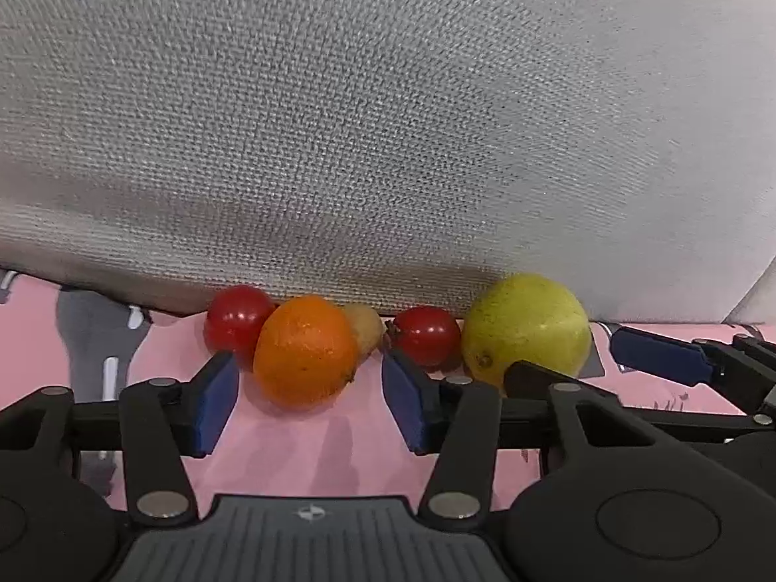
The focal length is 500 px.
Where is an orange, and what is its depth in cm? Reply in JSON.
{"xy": [306, 352], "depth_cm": 18.4}
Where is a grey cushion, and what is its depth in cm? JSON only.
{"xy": [275, 65], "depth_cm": 16.7}
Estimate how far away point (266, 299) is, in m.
0.210
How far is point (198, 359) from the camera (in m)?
0.197
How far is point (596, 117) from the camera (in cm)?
20.2
